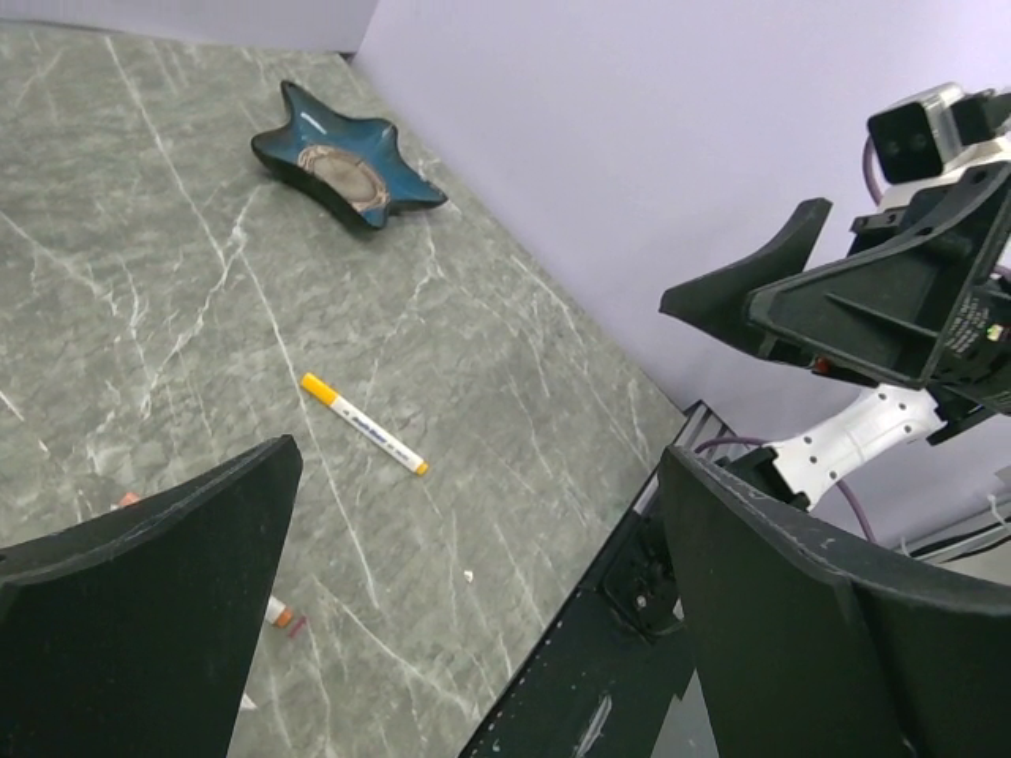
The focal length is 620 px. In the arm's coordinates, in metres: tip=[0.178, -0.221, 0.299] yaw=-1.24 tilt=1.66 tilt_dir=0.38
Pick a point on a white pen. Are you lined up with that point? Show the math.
White pen: at (327, 395)
Spot straight below the gripper: (200, 744)
Gap right in the image ≈ 0.010 m
Gap up in the image ≈ 0.248 m
Image right, in the arm's axes = (cos(yaw), sin(yaw)) = (cos(-1.24), sin(-1.24)) = (0.325, -0.946)
Image up, in the arm's axes = (-sin(yaw), cos(yaw)) = (0.946, 0.325)
Move = gap right × image right + gap up × image up = 0.010 × (0.325, -0.946) + 0.248 × (0.946, 0.325) = (0.238, 0.071) m
Target = tip + move = (0.178, -0.221) + (0.238, 0.071) = (0.416, -0.150) m
Length of the move = √(0.238² + 0.071²) = 0.248 m
Lined up (within 0.02 m)? 0.248 ≥ 0.02, so no
